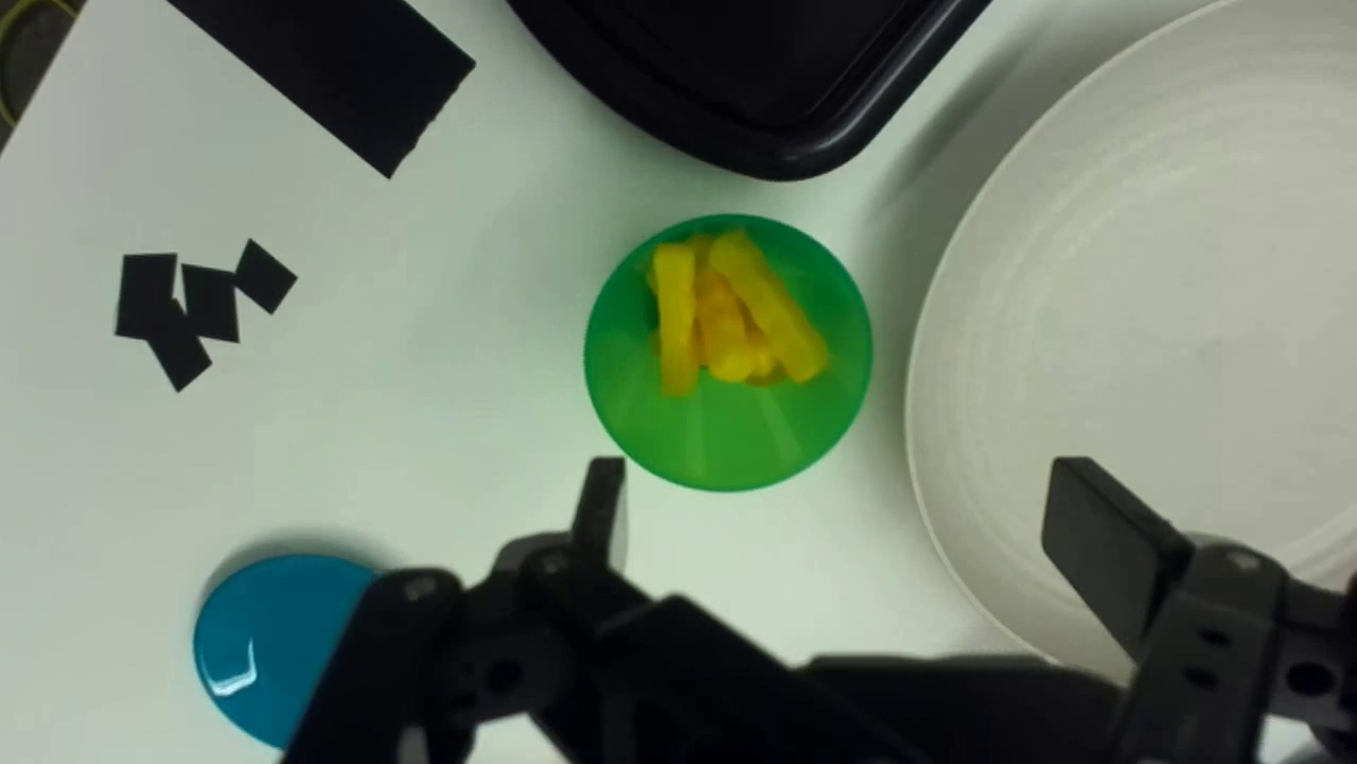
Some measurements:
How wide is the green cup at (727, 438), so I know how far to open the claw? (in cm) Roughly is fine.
8 centimetres
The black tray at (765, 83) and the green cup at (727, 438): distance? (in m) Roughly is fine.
0.12 metres
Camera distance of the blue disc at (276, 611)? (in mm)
314 millimetres
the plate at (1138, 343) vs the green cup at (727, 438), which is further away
the plate
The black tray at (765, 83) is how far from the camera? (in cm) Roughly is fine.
26 centimetres
